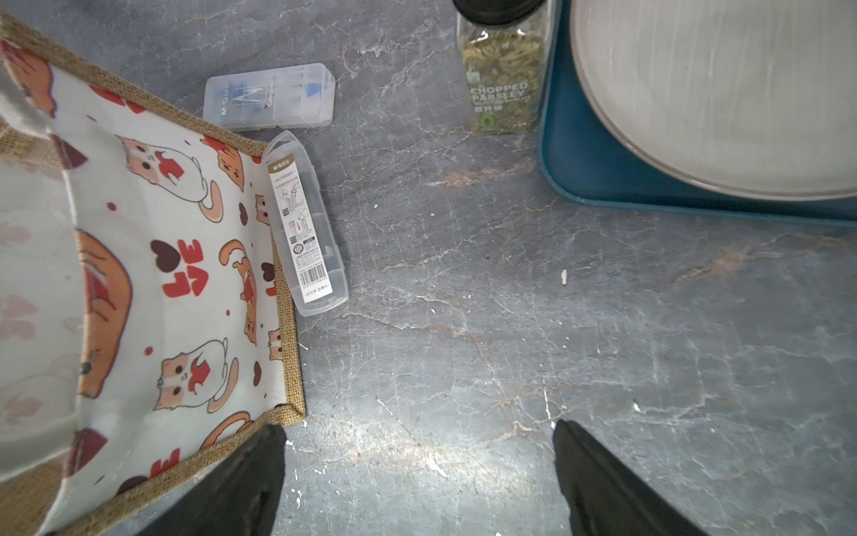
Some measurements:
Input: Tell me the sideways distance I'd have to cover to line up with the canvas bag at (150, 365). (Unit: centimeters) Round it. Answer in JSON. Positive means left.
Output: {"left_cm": 12}
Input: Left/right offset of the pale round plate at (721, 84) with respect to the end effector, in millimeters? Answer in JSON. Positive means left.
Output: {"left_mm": -166}
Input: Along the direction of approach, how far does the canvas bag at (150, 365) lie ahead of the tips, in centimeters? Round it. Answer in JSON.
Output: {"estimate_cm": 4}
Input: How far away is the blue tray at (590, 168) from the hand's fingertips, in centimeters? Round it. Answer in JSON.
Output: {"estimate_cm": 18}
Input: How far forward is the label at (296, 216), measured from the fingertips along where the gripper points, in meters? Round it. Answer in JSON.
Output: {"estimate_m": 0.16}
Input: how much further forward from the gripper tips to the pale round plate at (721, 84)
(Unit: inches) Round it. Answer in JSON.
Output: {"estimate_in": 5}
